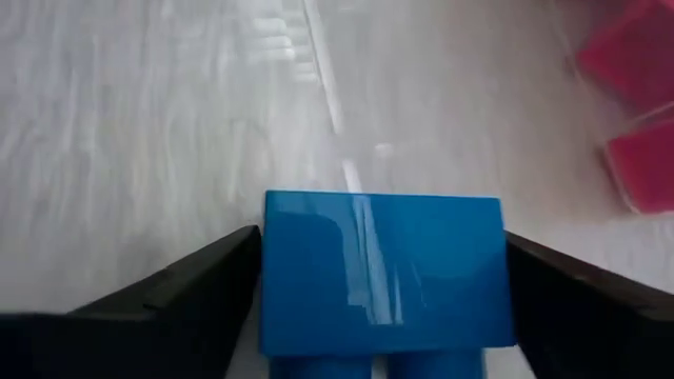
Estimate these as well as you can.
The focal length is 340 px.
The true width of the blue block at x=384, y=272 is 37 mm.
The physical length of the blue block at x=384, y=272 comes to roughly 61 mm.
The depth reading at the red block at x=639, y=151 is 124 mm.
